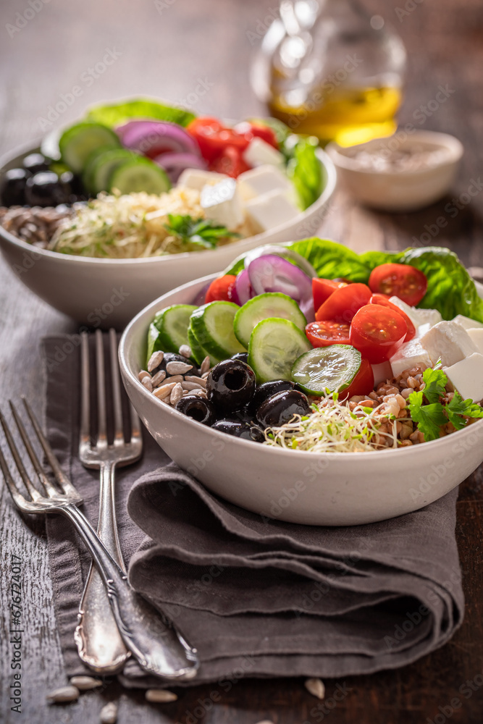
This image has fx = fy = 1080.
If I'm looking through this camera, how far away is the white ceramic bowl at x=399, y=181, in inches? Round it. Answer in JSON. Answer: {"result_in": 34}
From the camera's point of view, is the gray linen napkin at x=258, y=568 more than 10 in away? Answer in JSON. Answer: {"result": true}
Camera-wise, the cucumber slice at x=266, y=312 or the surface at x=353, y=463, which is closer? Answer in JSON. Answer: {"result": "surface at x=353, y=463"}
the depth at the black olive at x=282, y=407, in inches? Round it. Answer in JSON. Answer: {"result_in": 21}
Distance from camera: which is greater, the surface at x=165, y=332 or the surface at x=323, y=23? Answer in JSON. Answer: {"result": "surface at x=323, y=23"}
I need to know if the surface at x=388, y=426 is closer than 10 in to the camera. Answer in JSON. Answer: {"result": false}
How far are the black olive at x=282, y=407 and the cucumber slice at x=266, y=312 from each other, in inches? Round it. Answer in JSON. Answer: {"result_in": 3}
